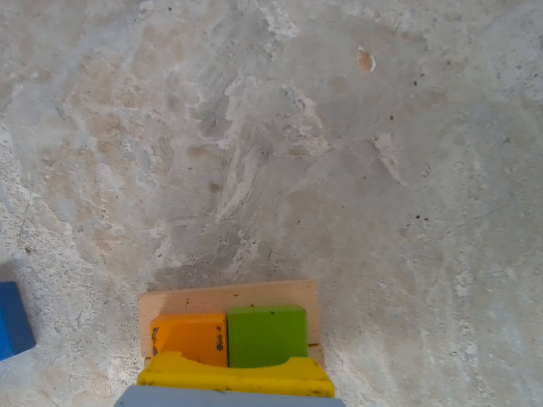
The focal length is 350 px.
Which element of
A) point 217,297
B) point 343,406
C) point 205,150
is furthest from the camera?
point 205,150

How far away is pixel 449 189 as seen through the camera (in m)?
0.171

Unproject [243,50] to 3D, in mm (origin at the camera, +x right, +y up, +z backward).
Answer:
(-14, 64, -170)

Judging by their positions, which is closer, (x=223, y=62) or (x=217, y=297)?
(x=217, y=297)

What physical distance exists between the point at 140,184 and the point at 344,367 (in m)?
0.122

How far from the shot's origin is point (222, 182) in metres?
0.161

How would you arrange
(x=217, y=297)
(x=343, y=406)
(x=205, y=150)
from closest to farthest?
1. (x=343, y=406)
2. (x=217, y=297)
3. (x=205, y=150)

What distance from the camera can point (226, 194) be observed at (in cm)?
16.0

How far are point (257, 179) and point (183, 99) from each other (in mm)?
49

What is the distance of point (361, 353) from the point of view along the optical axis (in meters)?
0.157

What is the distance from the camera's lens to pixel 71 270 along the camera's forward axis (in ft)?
0.486

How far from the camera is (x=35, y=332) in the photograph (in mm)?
143

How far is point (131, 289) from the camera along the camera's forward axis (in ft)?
0.491

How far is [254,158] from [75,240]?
0.089 metres

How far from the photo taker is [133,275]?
0.494 feet

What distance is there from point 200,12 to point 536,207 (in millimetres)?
174

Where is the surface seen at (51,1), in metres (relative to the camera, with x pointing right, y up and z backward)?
(-0.102, 0.086, -0.164)

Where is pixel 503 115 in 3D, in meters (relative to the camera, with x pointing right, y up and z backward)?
(0.103, 0.035, -0.178)

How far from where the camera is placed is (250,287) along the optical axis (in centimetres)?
14.2

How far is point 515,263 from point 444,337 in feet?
0.148

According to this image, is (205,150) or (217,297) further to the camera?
(205,150)

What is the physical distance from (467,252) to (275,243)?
0.088m
